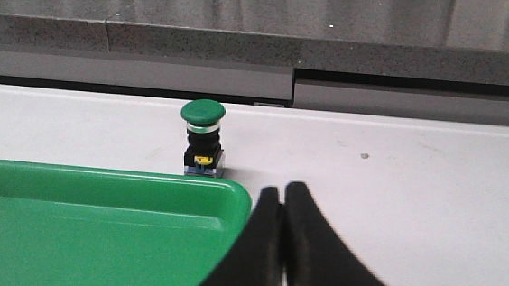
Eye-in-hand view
### From the wrist camera view, is the green button located at 201,112 on the gripper's left side? (yes/no)
yes

### How should the jaws travel relative to themselves to get to the green tray located at 97,244? I need it in millimeters.
left: 143 mm, then down: 154 mm, then forward: 181 mm

### Suppose you drive the end effector forward by 400 mm. Would you still come up short of the green button located at 201,112? (yes/no)
no

